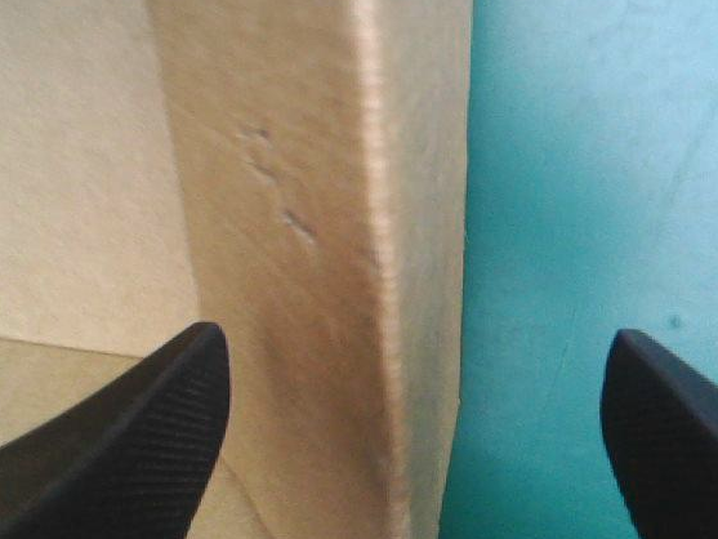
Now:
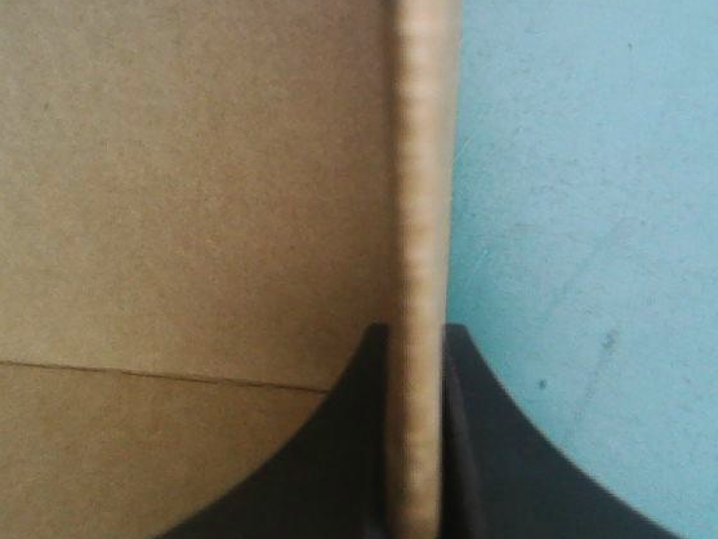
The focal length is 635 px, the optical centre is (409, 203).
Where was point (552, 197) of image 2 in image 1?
[625, 43]
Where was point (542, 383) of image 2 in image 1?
[674, 321]
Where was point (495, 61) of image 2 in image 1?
out of view
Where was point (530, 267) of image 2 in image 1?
[615, 160]
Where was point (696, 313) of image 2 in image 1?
out of view
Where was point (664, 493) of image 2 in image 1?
out of view
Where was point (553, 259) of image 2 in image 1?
[649, 138]
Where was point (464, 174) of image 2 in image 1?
[479, 49]
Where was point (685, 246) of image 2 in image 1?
out of view
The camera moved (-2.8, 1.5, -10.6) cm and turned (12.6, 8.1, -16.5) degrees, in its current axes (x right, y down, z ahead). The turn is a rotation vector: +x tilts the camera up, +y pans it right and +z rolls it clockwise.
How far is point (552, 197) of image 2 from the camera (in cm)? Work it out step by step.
Same point in image 1: (625, 43)
Lens distortion: small
Without the rotation = (625, 43) rotated by (-12.6, -8.1, 16.5) degrees = (541, 239)
Parallax in y = 239 − 197 = 42 px
Pixels from centre = 239 − 203 = 36 px
Depth = (focal length × move down − pixels from centre × move ahead) ÷ parallax = (635 × 1.5 − 36 × (-10.6)) ÷ 42 = (952.5 − (-381.6)) ÷ 42 = 1334.1 ÷ 42 = 31.8 cm
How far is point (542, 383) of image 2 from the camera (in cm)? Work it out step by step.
Same point in image 1: (674, 321)
Lens distortion: small
Without the rotation = (674, 321) rotated by (-12.6, -8.1, 16.5) degrees = (526, 526)
Parallax in y = 526 − 383 = 143 px
Pixels from centre = 526 − 203 = 323 px
Depth = (focal length × move down − pixels from centre × move ahead) ÷ parallax = (635 × 1.5 − 323 × (-10.6)) ÷ 143 = (952.5 − (-3423.8)) ÷ 143 = 4376.3 ÷ 143 = 30.6 cm
